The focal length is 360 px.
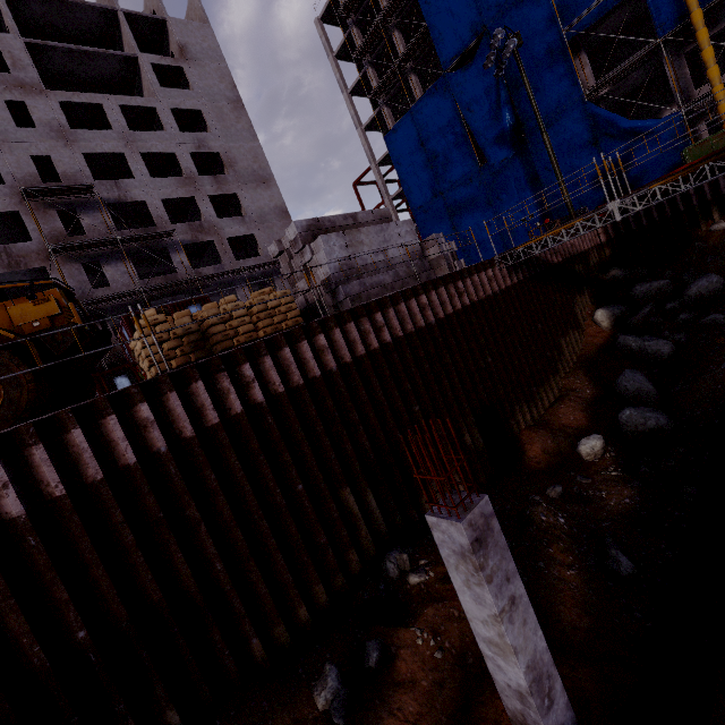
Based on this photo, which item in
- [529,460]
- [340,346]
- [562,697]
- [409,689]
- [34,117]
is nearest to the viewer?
[562,697]

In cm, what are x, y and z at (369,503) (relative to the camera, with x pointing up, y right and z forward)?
(-344, 18, 884)

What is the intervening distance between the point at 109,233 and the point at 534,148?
31378 mm

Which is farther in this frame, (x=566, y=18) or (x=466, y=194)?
(x=466, y=194)

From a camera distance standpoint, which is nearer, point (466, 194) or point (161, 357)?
point (161, 357)

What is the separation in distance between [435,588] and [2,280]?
3390cm

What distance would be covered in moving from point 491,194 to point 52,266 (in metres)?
33.3

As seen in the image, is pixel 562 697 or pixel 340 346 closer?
pixel 562 697

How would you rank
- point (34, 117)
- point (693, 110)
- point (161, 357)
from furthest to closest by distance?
1. point (34, 117)
2. point (693, 110)
3. point (161, 357)

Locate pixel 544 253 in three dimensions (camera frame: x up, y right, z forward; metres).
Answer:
(4.99, 8.30, 16.55)

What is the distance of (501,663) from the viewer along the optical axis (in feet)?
15.4

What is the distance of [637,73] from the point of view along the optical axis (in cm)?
2286

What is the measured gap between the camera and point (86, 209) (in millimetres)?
26875

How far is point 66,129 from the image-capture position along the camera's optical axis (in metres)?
27.0

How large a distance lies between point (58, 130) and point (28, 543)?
33.9 m

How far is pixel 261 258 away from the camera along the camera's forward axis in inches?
1352

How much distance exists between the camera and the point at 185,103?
3262 centimetres

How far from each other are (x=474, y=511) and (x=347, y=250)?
8.21m

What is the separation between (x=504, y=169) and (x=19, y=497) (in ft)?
109

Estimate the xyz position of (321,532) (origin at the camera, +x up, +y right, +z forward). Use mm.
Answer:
(-3739, -907, 7949)

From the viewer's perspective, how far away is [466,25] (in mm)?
26984

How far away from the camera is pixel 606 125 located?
22984mm

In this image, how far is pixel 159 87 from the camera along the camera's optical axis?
31.5 m
